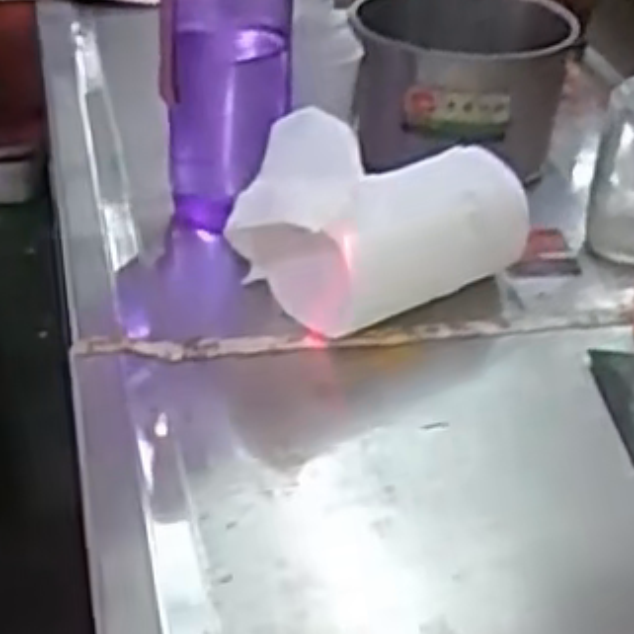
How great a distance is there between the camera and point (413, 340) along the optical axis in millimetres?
649

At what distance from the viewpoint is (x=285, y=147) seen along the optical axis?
67.0 centimetres

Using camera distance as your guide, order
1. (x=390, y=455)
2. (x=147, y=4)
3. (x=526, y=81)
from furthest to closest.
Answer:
(x=147, y=4) → (x=526, y=81) → (x=390, y=455)

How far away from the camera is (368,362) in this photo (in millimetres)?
637

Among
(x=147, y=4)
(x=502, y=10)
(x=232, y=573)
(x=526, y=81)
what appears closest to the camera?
(x=232, y=573)

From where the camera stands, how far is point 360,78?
2.511 ft

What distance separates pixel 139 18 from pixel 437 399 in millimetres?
595

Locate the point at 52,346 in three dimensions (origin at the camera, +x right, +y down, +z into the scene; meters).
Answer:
(-0.399, 0.045, 1.889)

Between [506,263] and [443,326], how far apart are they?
0.07m

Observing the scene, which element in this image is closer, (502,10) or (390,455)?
(390,455)

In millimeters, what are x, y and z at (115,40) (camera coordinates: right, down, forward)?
(-178, -244, 1120)

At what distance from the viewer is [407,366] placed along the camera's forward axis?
63.6 centimetres

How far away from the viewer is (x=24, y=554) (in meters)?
1.30

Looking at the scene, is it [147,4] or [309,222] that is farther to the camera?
[147,4]

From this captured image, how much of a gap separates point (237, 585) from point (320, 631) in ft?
0.13

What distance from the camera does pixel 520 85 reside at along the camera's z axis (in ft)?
2.47

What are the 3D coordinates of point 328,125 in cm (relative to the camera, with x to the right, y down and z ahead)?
(0.6, -10.2, 67.5)

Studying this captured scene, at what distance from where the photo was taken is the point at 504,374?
62.2cm

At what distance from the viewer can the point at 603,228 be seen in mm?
735

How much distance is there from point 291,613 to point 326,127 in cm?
29.4

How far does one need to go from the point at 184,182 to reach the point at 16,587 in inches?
26.03

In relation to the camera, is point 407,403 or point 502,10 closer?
point 407,403

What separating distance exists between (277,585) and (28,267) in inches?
62.82
